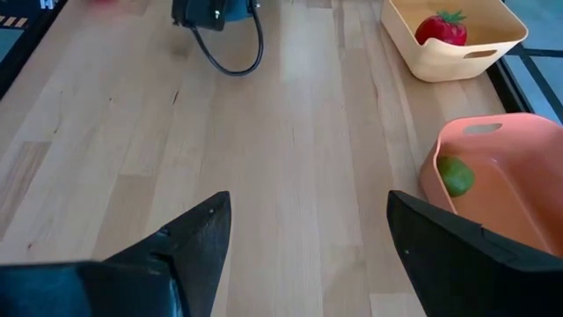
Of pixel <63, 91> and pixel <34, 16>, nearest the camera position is pixel <63, 91>.
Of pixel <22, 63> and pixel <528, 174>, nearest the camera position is pixel <528, 174>.
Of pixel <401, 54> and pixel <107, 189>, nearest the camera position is pixel <107, 189>.
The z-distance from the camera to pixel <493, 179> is 13.8 in.
